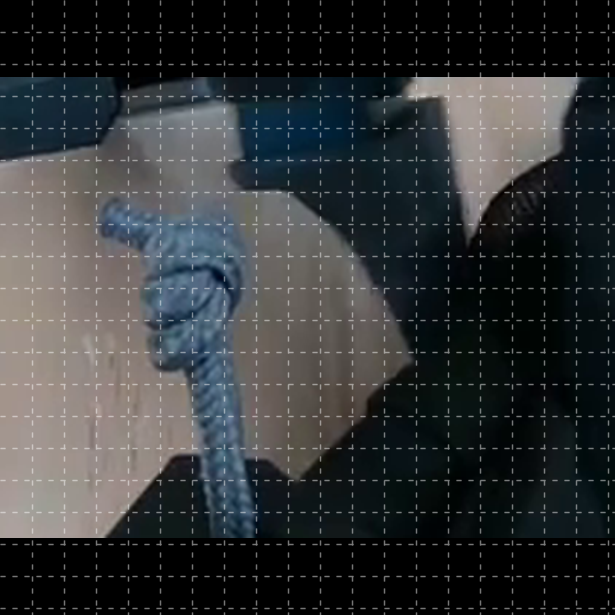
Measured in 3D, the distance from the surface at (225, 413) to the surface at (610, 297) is 11 centimetres.
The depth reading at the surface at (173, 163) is 20 centimetres.
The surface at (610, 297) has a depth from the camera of 18 centimetres.
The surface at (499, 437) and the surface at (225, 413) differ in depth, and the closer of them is the surface at (225, 413).
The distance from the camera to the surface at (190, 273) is 9 centimetres.
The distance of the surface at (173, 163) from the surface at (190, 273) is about 12 centimetres.
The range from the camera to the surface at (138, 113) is 17 centimetres.
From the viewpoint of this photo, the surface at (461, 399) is 19 centimetres away.
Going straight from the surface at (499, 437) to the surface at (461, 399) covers 1 centimetre.
